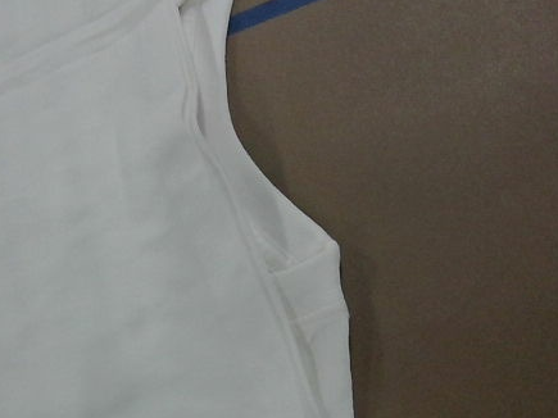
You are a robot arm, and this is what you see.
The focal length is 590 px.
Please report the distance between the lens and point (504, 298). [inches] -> 8.8 inches
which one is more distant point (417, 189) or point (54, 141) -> Point (54, 141)
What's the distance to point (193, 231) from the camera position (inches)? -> 10.3 inches
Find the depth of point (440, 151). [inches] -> 9.7 inches
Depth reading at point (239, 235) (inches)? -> 10.0 inches
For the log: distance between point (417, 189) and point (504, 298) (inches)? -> 2.1 inches
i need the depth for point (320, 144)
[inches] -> 10.3 inches
